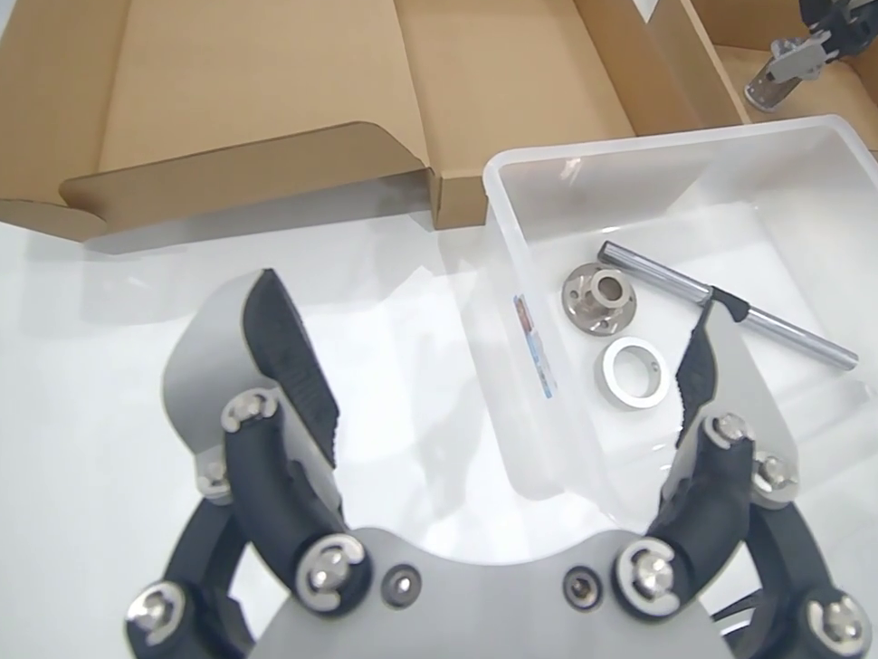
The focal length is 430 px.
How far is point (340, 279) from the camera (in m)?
0.298
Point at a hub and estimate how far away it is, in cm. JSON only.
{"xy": [598, 297], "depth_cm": 30.4}
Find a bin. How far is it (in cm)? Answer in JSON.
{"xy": [806, 132], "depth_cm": 31.7}
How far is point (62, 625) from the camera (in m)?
0.201
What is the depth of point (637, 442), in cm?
29.3
